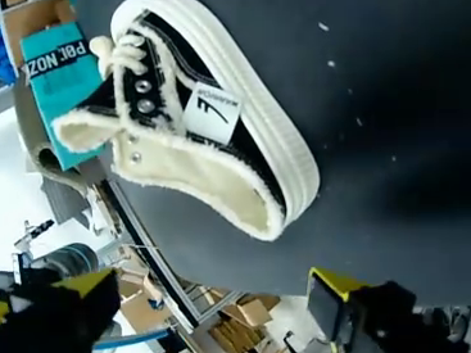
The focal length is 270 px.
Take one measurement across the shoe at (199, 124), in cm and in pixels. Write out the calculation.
Physical size ≈ 12.7 cm
Endpoints: (168, 186), (239, 49)
Size in the image = √((239 - 168)² + (186 - 49)²) = 154 px
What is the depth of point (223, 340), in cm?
260.2
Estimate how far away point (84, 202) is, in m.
2.964
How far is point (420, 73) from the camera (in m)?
0.100
